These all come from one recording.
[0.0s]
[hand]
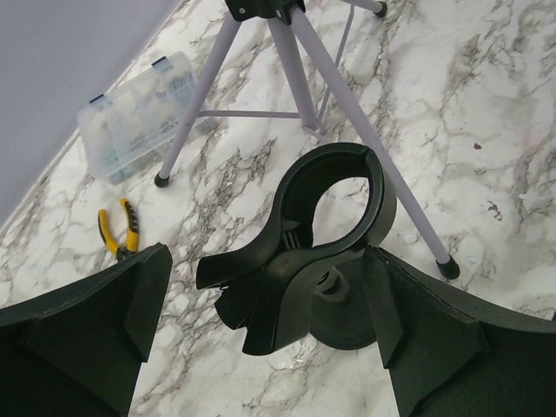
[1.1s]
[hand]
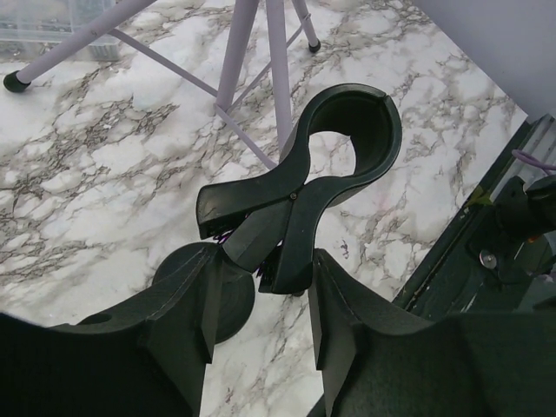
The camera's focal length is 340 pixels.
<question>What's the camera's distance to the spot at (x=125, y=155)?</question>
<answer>0.401 m</answer>
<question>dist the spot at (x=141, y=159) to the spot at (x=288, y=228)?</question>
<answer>0.330 m</answer>
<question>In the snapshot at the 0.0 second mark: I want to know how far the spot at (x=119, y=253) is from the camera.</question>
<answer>0.470 m</answer>
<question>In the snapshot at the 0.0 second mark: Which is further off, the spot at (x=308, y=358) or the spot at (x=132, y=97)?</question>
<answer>The spot at (x=132, y=97)</answer>
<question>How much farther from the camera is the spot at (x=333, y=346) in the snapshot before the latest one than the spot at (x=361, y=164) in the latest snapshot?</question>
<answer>0.210 m</answer>
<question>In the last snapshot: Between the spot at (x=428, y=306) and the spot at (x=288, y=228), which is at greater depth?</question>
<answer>The spot at (x=428, y=306)</answer>
